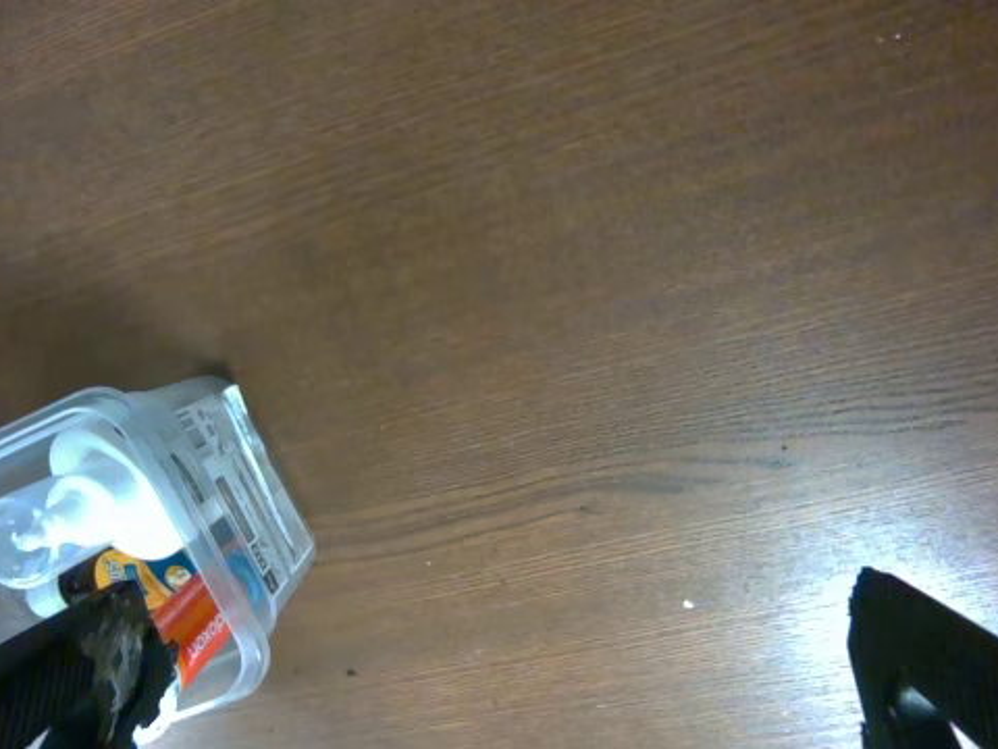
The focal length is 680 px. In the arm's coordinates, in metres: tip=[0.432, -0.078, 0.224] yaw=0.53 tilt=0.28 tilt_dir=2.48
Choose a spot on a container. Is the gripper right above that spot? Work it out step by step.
Container: pixel (136, 469)
Going straight down, the gripper lands at: (529, 366)
Error right in the picture ≈ -0.140 m
Error up in the picture ≈ -0.026 m
Picture right, in the arm's axes = (cos(yaw), sin(yaw)) = (cos(0.53), sin(0.53)) = (0.863, 0.506)
Picture up, in the arm's axes = (-sin(yaw), cos(yaw)) = (-0.506, 0.863)
Move = error right * picture right + error up * picture up = -0.140 * (0.863, 0.506) + (-0.026) * (-0.506, 0.863) = (-0.108, -0.093) m
Goal = tip + move = (0.432, -0.078) + (-0.108, -0.093) = (0.324, -0.171) m
Distance to move = sqrt((-0.108)^2 + (-0.093)^2) = 0.143 m
Lined up (within 0.02 m)? 0.143 >= 0.02, so no
